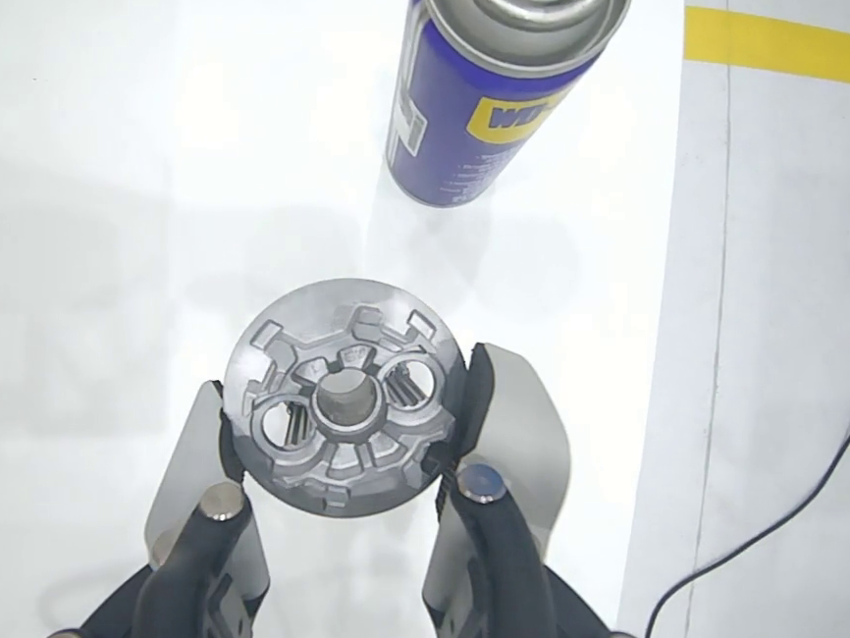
(1) What's the actual width across the round silvery notch-rimmed hub, in mm?
Solution: 52
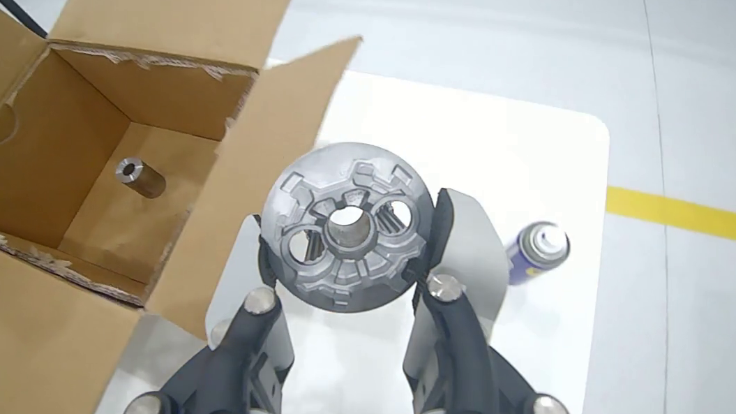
(2) What's the actual width across the metal disc, in mm?
Solution: 53
